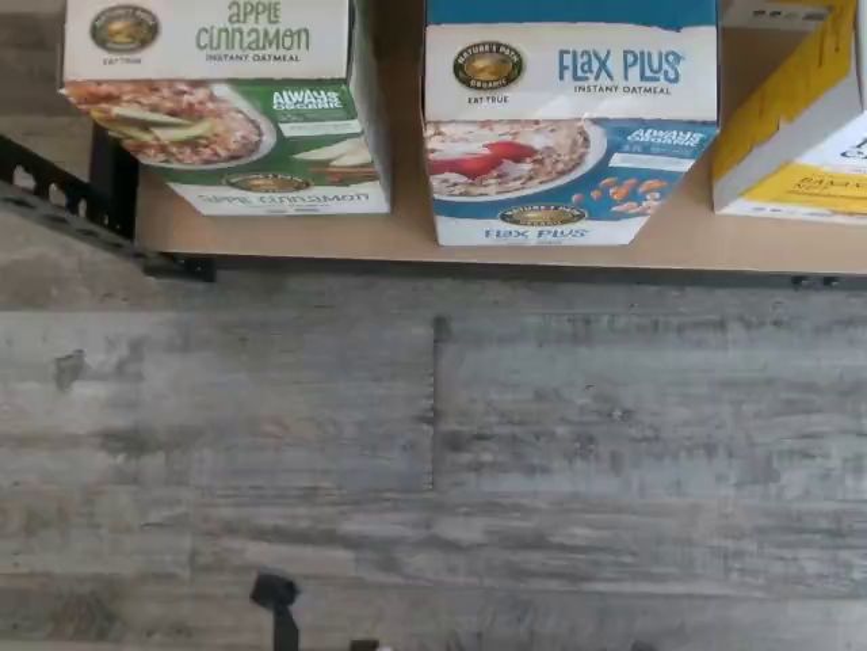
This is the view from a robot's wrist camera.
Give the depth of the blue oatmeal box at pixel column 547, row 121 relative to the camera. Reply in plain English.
The blue oatmeal box at pixel column 547, row 121 is at a depth of 34.1 centimetres.

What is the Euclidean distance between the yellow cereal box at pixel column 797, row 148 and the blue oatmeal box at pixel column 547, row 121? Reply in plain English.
The estimated distance from the blue oatmeal box at pixel column 547, row 121 to the yellow cereal box at pixel column 797, row 148 is 14.8 centimetres.

